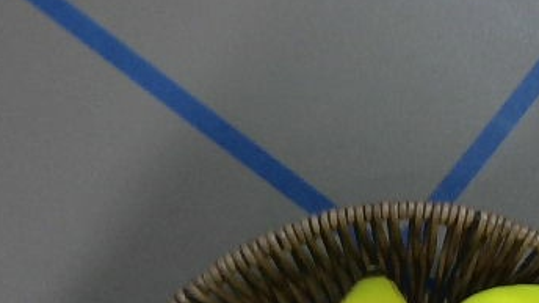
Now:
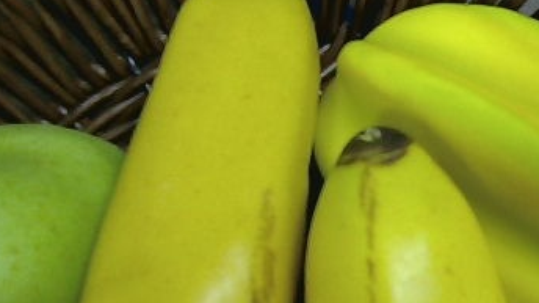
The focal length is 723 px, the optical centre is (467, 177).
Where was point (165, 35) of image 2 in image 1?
out of view
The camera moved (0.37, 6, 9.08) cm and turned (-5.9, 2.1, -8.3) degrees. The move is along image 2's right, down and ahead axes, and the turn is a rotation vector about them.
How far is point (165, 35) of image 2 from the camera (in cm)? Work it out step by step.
Same point in image 1: out of view, so can't triangulate
Depth ≈ 20.8 cm
